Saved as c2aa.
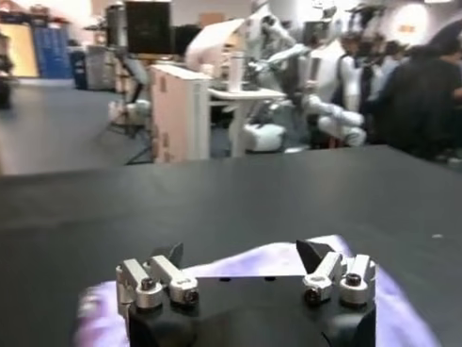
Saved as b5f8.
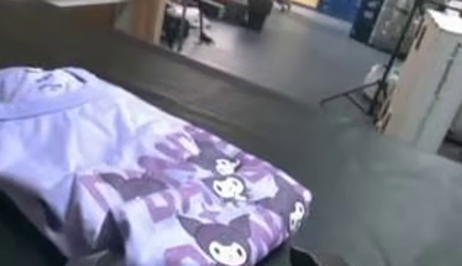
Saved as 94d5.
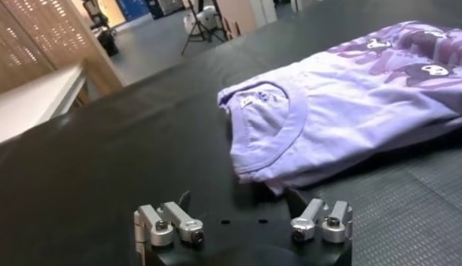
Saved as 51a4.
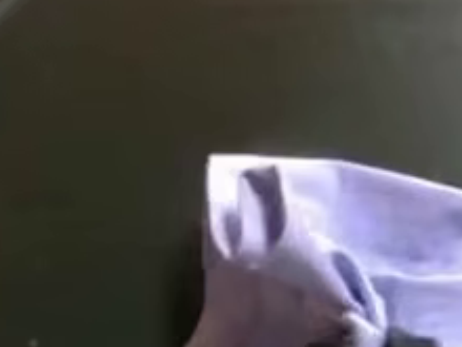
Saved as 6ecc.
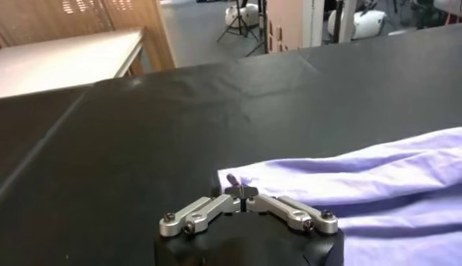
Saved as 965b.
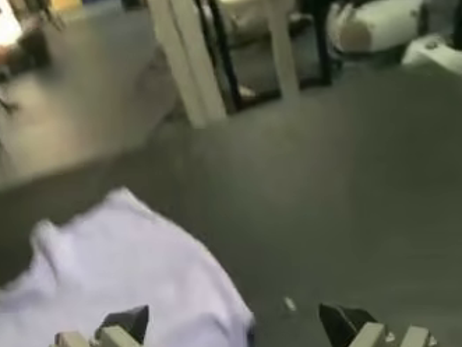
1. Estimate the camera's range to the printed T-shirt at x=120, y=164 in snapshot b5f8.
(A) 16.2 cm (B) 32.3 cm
(B) 32.3 cm
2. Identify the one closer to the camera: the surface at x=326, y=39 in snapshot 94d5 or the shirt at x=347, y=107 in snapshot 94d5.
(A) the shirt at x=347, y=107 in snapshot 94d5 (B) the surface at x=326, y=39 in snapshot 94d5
(A) the shirt at x=347, y=107 in snapshot 94d5
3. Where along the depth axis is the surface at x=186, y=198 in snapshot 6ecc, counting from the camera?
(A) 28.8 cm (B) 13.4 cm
(A) 28.8 cm
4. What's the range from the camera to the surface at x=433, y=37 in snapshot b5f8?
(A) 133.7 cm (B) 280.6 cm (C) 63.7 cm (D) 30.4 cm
(A) 133.7 cm
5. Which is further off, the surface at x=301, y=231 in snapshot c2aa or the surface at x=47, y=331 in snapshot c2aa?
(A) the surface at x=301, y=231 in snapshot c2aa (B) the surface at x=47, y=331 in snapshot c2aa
(A) the surface at x=301, y=231 in snapshot c2aa
